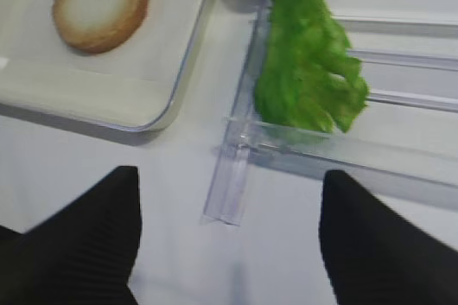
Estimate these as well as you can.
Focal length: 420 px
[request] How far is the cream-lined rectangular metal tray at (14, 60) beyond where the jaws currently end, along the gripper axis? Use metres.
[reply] 0.300m from the fingertips.
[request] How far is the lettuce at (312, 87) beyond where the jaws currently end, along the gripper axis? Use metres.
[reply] 0.127m from the fingertips.
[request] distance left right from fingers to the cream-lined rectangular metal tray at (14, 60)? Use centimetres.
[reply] Approximately 21.6cm to the left.
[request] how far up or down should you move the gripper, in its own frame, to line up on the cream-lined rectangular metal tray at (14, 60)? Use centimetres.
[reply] You'd move 4.6cm down.
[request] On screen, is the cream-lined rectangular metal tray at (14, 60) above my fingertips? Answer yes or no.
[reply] Yes.
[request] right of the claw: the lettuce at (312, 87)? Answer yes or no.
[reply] yes
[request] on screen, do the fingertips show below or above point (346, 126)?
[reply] In the shot, the fingertips are below point (346, 126).
